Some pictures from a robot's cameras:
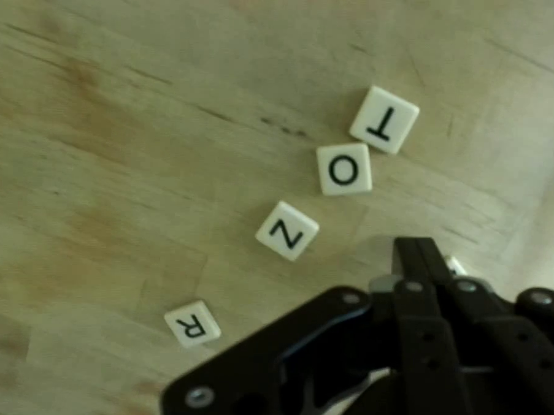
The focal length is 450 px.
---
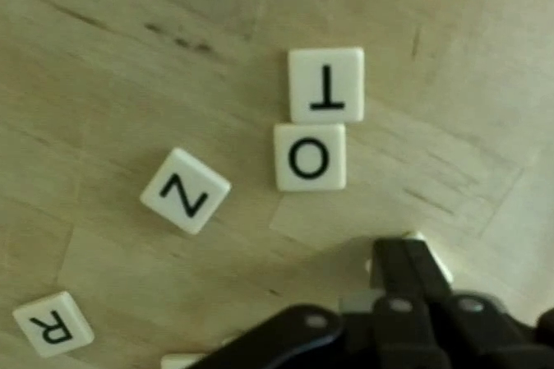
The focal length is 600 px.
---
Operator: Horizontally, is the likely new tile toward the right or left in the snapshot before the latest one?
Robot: right
